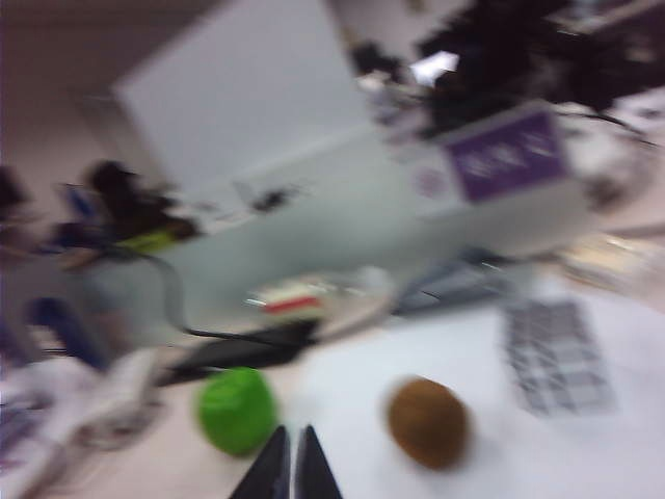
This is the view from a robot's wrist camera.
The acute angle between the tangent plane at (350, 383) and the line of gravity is 89°.
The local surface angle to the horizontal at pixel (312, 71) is 88°.
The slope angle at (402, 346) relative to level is 0°.
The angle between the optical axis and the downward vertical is 73°.
